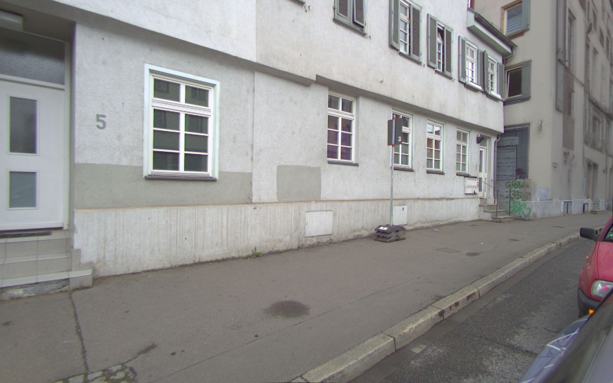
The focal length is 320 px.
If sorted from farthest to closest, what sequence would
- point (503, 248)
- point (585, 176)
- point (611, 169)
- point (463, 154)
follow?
1. point (611, 169)
2. point (585, 176)
3. point (463, 154)
4. point (503, 248)

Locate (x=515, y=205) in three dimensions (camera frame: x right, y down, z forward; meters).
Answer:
(9.26, 0.75, 13.80)

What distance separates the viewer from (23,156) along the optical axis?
4.68 metres

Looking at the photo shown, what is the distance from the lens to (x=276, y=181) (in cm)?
637

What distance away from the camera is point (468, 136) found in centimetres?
1220

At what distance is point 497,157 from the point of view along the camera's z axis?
14.4 metres

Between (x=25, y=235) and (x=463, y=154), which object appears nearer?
(x=25, y=235)

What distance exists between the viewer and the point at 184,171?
534 cm

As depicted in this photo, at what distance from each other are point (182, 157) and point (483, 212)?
1177cm

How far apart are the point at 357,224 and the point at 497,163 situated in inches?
364

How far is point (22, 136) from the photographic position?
560 centimetres

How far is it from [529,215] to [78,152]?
51.1 feet

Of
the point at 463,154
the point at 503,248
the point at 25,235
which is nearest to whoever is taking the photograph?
the point at 25,235

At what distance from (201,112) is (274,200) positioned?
82.3 inches

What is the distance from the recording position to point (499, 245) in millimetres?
7371

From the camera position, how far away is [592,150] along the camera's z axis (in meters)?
16.0

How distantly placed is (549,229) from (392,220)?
5.47 m

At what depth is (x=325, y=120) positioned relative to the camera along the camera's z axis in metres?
7.26

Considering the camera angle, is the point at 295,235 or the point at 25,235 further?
the point at 295,235

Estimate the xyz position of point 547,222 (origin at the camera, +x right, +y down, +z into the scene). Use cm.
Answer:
(931, 125, 1205)

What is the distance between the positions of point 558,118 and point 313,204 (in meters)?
13.7

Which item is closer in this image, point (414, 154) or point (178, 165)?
point (178, 165)

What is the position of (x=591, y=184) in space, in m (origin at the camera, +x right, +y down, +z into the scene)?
(14.66, -0.15, 16.05)
